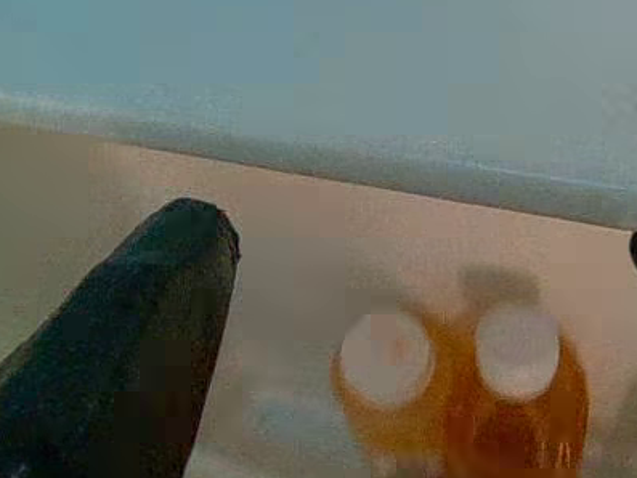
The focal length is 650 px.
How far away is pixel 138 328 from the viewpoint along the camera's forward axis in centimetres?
6.8

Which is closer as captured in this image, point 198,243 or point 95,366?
point 95,366

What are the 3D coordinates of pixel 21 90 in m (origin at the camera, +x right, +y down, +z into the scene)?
(-0.057, -0.029, 0.130)

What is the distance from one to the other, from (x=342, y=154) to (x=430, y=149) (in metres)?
0.014

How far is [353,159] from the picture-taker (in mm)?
99

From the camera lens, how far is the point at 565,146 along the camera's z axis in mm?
90

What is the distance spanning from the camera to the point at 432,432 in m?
0.239

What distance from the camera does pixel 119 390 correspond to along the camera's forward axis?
64mm

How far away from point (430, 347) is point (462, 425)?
0.030 metres

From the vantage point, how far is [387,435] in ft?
0.802

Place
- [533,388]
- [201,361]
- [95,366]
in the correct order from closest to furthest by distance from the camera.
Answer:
[95,366], [201,361], [533,388]

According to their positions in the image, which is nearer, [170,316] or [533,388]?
[170,316]

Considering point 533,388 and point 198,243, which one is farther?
point 533,388

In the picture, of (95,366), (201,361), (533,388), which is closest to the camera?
(95,366)

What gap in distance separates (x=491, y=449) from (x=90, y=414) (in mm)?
195

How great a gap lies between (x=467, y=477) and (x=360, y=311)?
0.244 ft

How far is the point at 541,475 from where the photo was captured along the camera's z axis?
226 mm

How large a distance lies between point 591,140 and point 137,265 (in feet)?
0.212

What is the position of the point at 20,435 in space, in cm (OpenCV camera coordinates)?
(-2.5, 1.6, 5.8)

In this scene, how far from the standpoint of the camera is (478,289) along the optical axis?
21.7cm

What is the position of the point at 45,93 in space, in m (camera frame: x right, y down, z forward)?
(-0.052, -0.028, 0.127)

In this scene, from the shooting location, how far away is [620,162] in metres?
0.087
